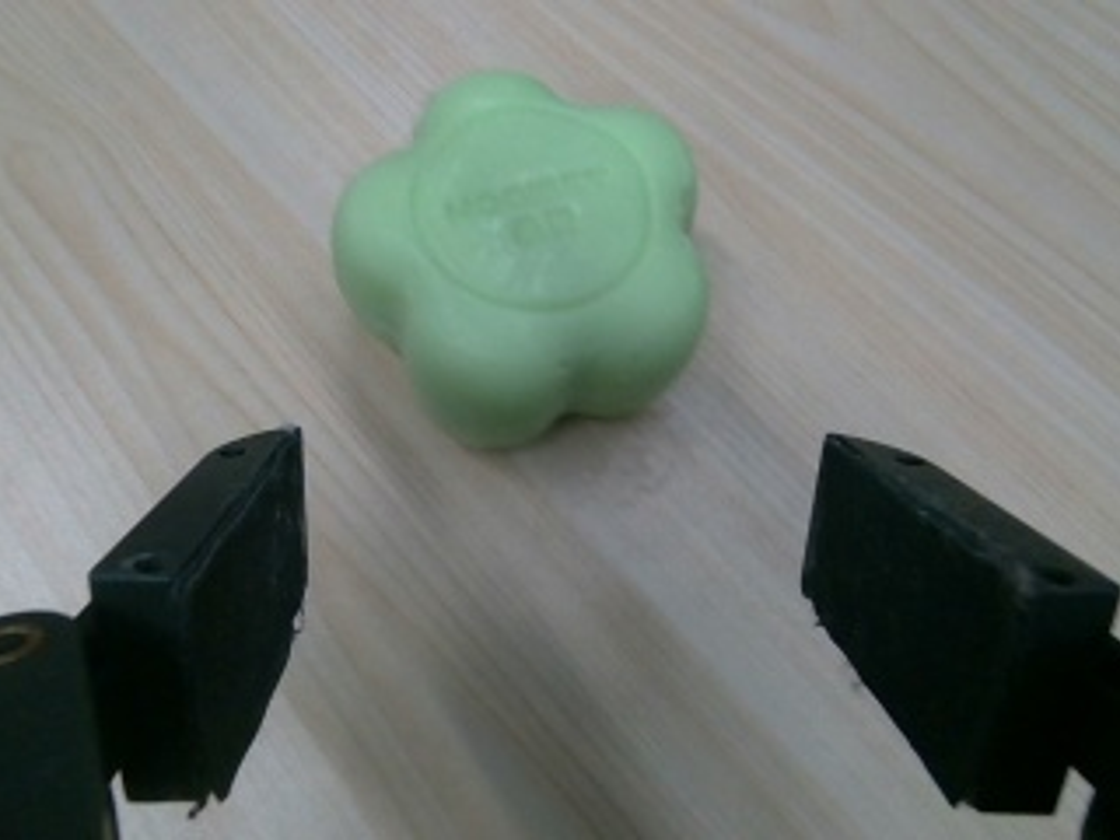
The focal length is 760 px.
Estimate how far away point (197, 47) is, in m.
0.17
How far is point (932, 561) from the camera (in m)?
0.07
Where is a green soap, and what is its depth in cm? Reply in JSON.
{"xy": [516, 260], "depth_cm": 11.9}
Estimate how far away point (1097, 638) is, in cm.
6.4
